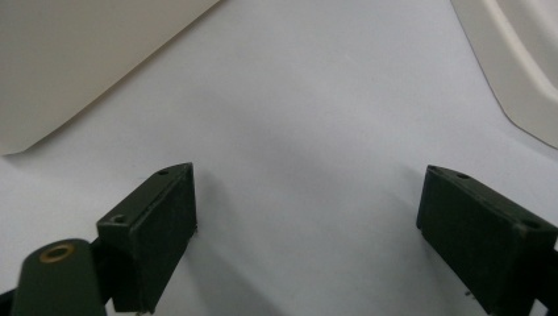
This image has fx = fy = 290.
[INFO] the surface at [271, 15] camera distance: 15.7 cm
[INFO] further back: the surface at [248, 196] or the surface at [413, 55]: the surface at [413, 55]
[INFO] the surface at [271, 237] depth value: 10.6 cm
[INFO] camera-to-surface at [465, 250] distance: 7.2 cm
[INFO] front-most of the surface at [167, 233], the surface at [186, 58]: the surface at [167, 233]
